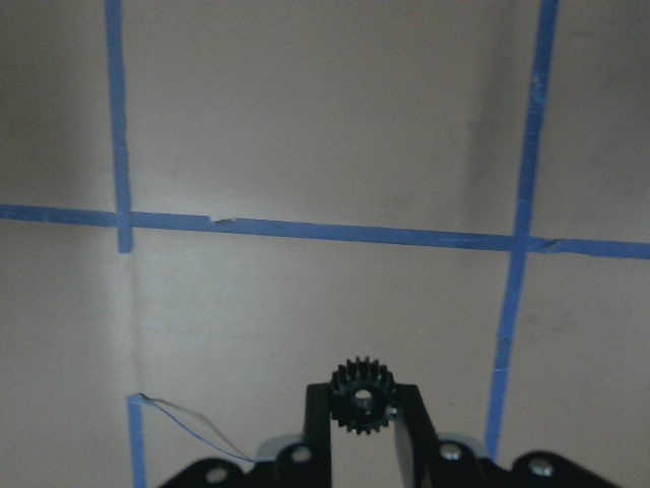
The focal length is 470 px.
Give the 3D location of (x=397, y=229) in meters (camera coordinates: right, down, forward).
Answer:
(0.043, -0.009, 0.290)

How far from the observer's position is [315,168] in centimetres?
28.4

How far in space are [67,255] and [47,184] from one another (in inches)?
1.83

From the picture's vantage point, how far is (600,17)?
256mm

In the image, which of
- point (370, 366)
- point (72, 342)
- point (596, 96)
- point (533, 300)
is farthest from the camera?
point (72, 342)

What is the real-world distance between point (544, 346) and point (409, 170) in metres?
0.144

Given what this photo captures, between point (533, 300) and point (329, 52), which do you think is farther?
point (533, 300)

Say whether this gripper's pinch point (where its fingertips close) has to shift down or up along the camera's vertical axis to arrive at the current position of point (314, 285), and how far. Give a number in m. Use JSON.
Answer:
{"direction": "up", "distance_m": 0.031}

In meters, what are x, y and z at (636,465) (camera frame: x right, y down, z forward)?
(0.212, 0.151, 0.321)

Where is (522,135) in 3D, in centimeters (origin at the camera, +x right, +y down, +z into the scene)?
(11.3, -6.3, 27.3)

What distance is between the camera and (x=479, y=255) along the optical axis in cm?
29.2

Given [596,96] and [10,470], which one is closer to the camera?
[596,96]

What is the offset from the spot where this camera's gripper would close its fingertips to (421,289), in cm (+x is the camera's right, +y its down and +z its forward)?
(4.8, -2.9, 13.9)

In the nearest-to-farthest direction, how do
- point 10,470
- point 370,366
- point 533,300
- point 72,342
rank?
point 370,366 → point 533,300 → point 72,342 → point 10,470

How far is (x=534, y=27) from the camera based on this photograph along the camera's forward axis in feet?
0.851

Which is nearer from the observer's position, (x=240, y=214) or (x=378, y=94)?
(x=378, y=94)

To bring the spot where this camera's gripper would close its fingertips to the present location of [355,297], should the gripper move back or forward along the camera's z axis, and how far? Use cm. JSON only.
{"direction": "forward", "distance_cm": 14.2}

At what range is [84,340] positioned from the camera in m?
0.319

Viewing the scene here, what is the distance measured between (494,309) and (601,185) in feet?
0.318

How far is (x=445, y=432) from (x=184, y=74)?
0.284 m

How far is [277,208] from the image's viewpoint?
0.955 feet

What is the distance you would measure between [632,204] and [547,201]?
5.0 centimetres

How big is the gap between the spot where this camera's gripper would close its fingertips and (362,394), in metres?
0.138

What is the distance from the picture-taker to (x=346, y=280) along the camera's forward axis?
11.81 inches

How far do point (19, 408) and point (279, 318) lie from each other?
0.202 meters

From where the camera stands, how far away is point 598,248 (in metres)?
0.287

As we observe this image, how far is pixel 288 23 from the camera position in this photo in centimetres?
26.5
